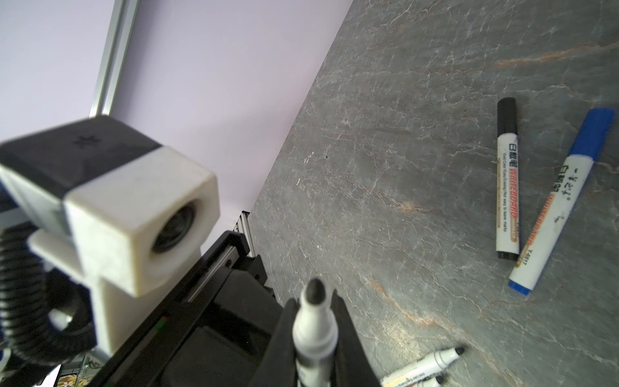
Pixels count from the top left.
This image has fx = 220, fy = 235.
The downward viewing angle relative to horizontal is 34 deg.
